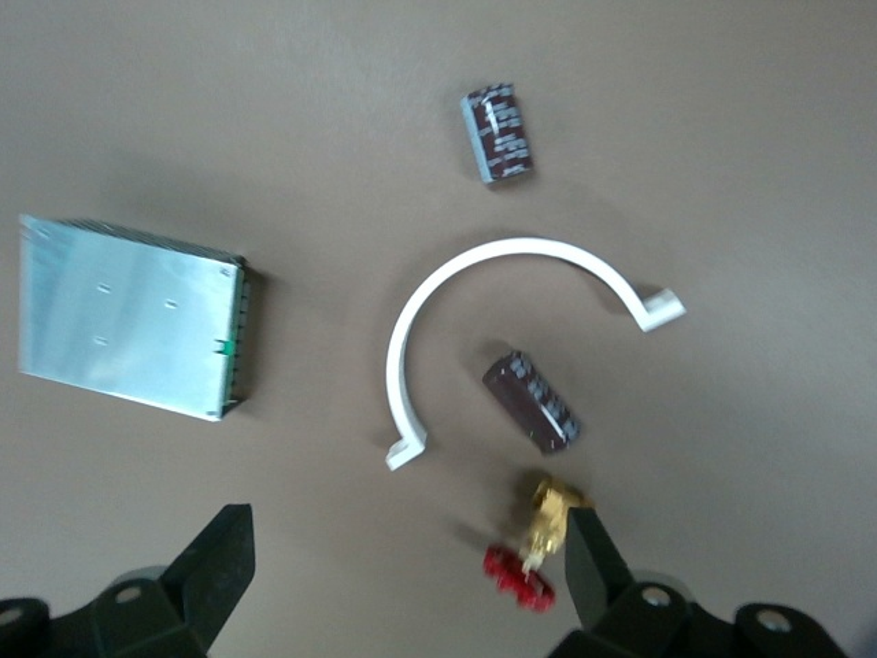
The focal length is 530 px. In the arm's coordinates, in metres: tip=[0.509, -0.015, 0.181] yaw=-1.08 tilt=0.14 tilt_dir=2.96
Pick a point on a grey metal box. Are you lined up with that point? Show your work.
Grey metal box: at (130, 315)
Where the gripper would land: (450, 378)
Offset right in the image ~ -0.185 m
Offset up in the image ~ 0.047 m
Image right, in the arm's axes = (cos(yaw), sin(yaw)) = (cos(-1.08), sin(-1.08)) = (0.471, -0.882)
Image up, in the arm's axes = (-sin(yaw), cos(yaw)) = (0.882, 0.471)
Move = offset right * image right + offset up * image up = -0.185 * (0.471, -0.882) + 0.047 * (0.882, 0.471) = (-0.046, 0.185) m
Goal = tip + move = (0.509, -0.015) + (-0.046, 0.185) = (0.463, 0.170) m
Distance to move = sqrt((-0.046)**2 + 0.185**2) = 0.191 m
Lined up (within 0.02 m)? 0.191 >= 0.02, so no
